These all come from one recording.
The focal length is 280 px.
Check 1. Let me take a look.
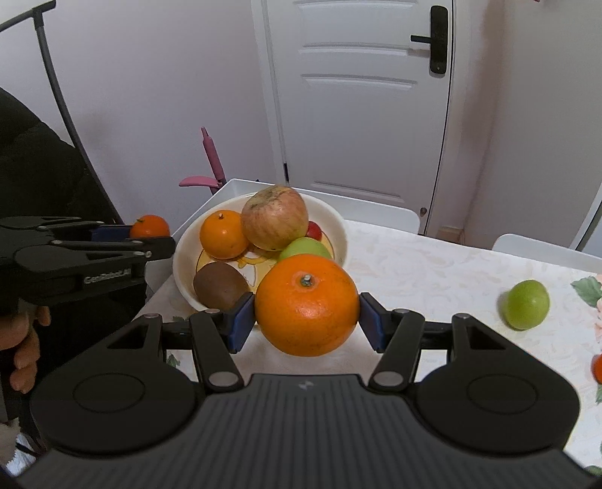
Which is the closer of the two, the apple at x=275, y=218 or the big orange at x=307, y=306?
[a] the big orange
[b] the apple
a

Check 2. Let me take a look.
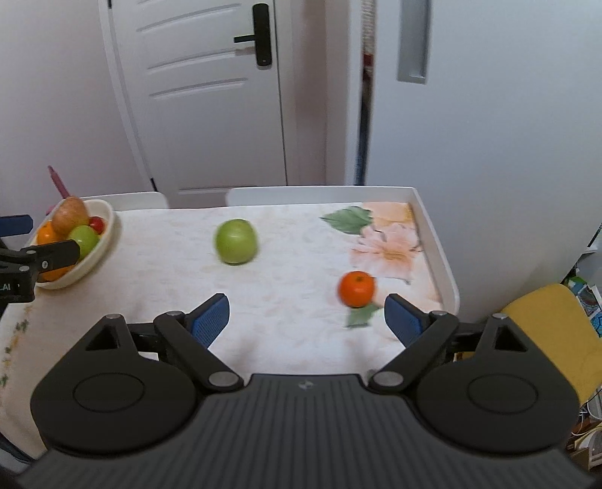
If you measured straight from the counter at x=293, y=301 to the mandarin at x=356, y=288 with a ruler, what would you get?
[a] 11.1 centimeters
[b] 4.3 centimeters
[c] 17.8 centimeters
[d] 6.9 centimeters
d

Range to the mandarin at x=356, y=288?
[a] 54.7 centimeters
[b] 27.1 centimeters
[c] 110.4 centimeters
b

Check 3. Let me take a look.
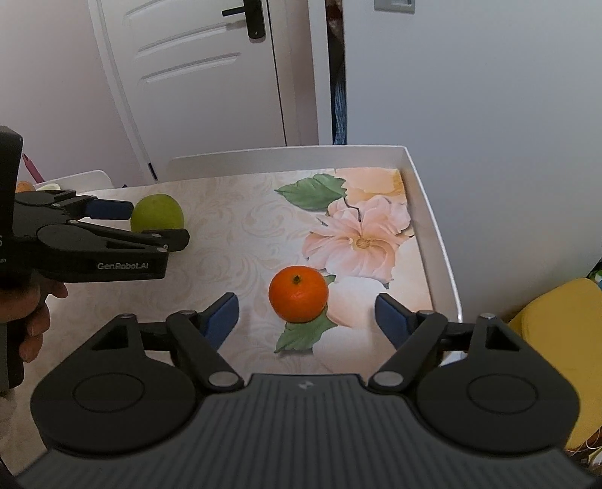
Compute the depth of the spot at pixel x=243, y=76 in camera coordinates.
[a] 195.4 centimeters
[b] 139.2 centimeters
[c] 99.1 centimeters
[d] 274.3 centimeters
c

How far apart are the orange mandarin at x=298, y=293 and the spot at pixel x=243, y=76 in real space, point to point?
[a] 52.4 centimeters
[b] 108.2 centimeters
b

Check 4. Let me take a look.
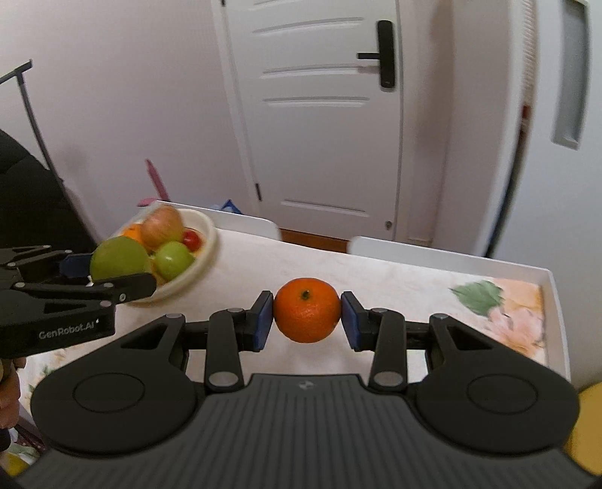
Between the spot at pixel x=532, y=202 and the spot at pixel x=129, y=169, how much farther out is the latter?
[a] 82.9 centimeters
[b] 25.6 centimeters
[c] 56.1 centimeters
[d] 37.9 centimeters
c

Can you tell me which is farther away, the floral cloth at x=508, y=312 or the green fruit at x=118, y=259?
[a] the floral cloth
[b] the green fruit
a

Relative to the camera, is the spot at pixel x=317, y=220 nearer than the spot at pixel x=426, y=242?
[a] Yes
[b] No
b

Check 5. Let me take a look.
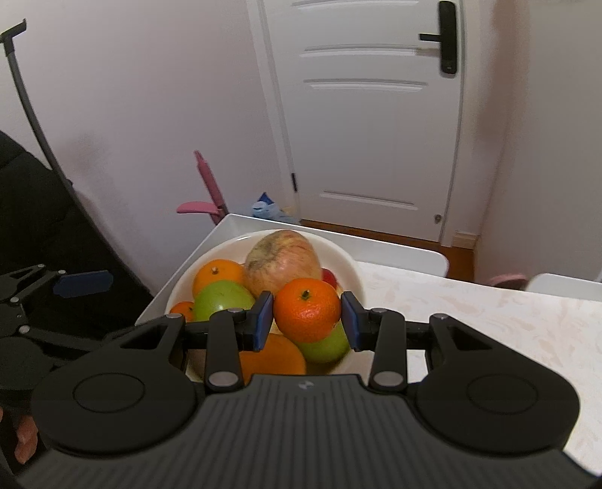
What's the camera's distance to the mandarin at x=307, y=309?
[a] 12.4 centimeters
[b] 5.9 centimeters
a

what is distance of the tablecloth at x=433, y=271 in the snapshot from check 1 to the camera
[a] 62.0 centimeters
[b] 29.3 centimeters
b

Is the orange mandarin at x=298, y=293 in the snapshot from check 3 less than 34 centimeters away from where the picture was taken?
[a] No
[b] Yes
b

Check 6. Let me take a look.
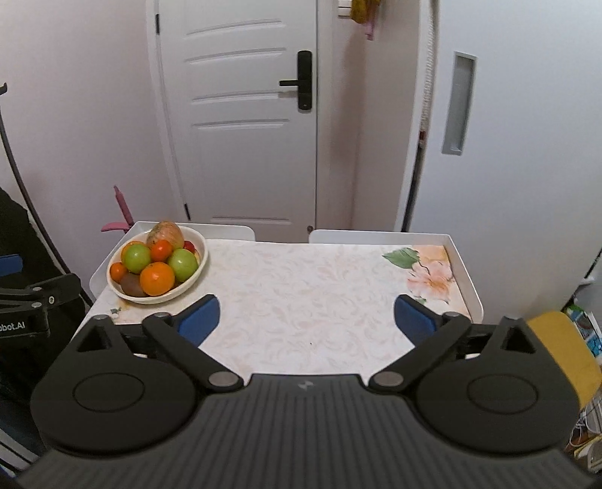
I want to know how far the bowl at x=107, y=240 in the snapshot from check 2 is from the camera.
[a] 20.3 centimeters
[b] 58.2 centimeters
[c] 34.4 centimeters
c

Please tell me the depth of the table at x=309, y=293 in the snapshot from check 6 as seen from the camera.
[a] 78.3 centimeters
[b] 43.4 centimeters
b

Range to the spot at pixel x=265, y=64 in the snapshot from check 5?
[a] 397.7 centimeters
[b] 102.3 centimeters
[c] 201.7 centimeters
b

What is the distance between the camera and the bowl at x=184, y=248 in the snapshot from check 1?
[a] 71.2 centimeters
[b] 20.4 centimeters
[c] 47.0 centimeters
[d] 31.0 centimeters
d

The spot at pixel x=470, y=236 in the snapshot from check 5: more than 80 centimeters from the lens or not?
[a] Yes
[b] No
a

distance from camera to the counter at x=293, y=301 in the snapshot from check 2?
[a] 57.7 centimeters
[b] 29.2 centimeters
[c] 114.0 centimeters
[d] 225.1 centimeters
b

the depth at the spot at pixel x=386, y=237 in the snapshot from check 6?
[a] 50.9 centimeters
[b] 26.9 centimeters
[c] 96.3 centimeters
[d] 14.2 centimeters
a

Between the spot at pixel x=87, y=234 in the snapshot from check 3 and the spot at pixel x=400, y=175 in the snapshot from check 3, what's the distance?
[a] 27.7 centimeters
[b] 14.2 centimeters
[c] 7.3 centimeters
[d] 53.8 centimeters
a

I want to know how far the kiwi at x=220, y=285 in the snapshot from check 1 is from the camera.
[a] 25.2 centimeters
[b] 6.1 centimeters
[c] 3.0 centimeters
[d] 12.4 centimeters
a

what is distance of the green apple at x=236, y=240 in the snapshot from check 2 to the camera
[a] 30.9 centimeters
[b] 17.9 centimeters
a

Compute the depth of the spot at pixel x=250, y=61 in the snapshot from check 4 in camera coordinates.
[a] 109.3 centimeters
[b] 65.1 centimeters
a

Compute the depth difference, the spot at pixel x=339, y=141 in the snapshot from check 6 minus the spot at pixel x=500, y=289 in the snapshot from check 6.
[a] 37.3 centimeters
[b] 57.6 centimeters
b

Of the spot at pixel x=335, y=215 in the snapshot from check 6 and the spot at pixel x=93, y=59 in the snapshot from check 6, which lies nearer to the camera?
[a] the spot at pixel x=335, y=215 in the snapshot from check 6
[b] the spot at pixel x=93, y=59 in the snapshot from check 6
b

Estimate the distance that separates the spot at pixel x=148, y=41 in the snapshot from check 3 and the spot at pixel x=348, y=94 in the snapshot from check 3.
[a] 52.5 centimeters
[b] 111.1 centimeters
b

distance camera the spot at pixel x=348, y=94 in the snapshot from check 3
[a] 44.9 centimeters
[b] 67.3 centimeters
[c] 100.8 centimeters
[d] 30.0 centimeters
d

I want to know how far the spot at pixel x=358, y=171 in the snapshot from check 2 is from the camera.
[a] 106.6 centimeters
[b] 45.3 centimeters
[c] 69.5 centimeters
b

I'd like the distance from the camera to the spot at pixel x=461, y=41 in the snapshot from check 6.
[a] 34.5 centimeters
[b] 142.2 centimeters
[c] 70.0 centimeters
a

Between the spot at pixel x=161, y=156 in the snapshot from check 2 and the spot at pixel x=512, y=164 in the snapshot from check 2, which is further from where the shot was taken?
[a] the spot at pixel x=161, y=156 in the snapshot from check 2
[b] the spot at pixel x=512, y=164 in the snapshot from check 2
a

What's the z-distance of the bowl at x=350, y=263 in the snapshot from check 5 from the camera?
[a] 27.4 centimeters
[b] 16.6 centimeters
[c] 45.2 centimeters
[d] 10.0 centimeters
a

